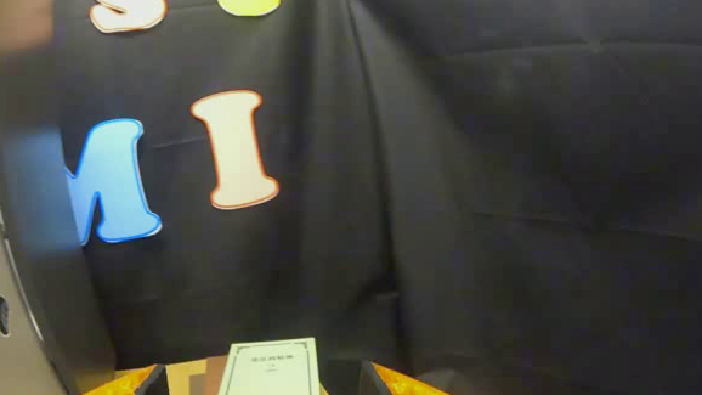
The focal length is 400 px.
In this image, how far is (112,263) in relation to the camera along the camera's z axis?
0.756 metres

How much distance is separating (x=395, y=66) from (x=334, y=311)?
2.383 feet

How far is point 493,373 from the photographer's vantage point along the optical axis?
0.798 meters

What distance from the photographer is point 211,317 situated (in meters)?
0.884

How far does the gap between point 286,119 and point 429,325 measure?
0.679m

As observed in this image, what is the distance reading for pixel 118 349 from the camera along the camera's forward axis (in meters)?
0.773

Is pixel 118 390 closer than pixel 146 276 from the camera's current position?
Yes

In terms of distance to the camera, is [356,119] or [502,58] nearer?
[502,58]

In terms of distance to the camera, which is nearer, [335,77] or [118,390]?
[118,390]

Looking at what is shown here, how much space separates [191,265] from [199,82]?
50.4 centimetres

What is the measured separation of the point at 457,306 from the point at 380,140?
48.6cm

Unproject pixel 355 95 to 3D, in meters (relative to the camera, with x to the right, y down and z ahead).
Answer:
(0.019, -0.288, 0.944)

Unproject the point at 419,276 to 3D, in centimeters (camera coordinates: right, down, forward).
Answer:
(17.2, 21.3, 92.0)

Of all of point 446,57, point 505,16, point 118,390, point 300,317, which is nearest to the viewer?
point 118,390

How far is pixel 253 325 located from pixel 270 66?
0.758 metres

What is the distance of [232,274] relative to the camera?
2.961 feet

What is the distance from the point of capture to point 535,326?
0.729 m

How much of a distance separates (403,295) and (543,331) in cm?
36.4

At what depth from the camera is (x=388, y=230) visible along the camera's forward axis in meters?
0.962

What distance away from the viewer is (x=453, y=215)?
0.871 metres

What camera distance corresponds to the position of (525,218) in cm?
74.5

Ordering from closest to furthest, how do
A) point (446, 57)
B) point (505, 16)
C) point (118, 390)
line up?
point (118, 390), point (505, 16), point (446, 57)

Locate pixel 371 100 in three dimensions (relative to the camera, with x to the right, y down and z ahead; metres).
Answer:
(0.057, -0.272, 0.943)
